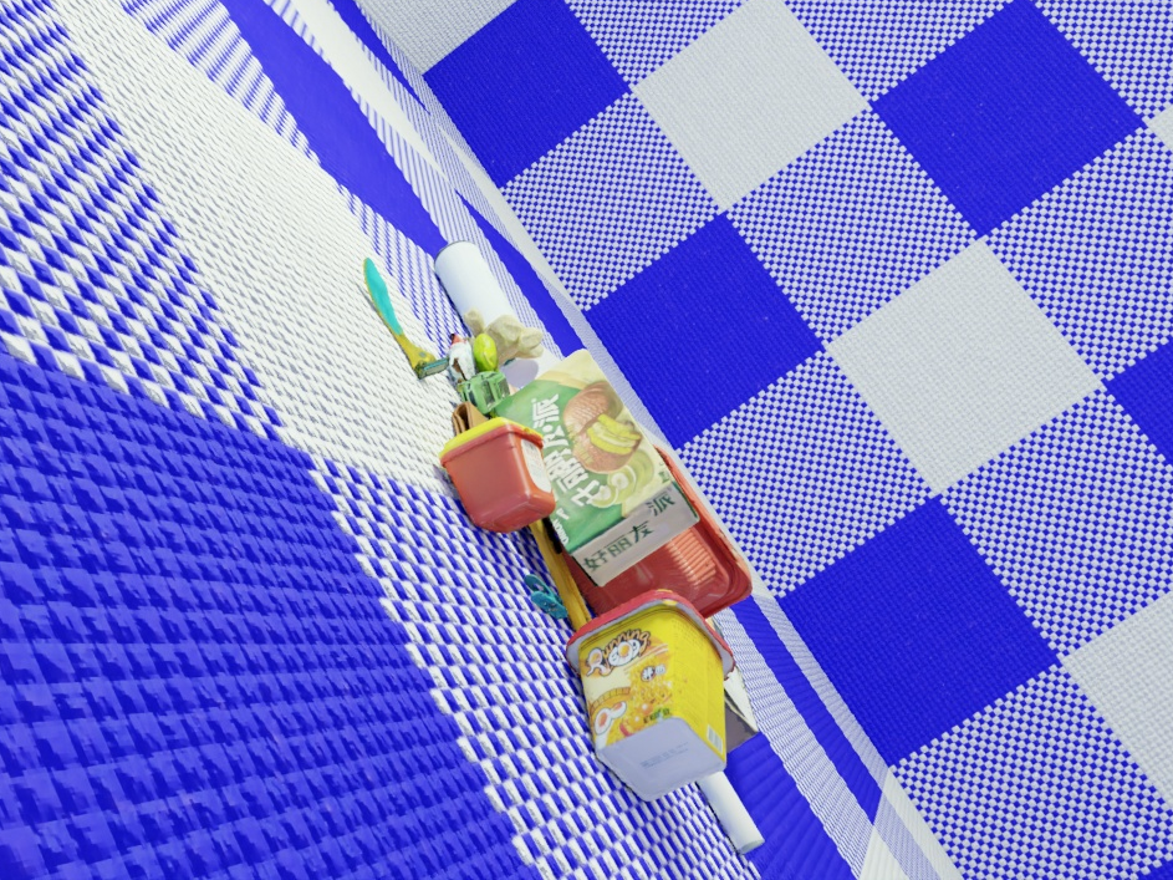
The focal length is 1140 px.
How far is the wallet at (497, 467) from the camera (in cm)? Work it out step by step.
Edges: (497, 417), (497, 532)
Real span across the view ≈ 11.1 cm
Span in pixels = 532 - 417 = 115 px
Distance = focal length · real span / span in pixels = 1140 · 11.1 / 115 = 110.0 cm
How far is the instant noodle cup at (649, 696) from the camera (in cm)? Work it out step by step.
Edges: (652, 592), (652, 801)
Real span across the view ≈ 16.4 cm
Span in pixels = 801 - 592 = 209 px
Distance = focal length · real span / span in pixels = 1140 · 16.4 / 209 = 89.5 cm
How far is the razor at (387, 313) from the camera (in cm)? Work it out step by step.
Edges: (363, 262), (443, 372)
Real span across the view ≈ 13.2 cm
Span in pixels = √((443 - 363)² + (372 - 262)²) = 136 px
Distance = focal length · real span / span in pixels = 1140 · 13.2 / 136 = 110.6 cm
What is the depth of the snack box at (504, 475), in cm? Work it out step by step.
Edges: (479, 424), (526, 526)
Real span across the view ≈ 9.5 cm
Span in pixels = √((526 - 479)² + (526 - 424)²) = 112 px
Distance = focal length · real span / span in pixels = 1140 · 9.5 / 112 = 96.7 cm
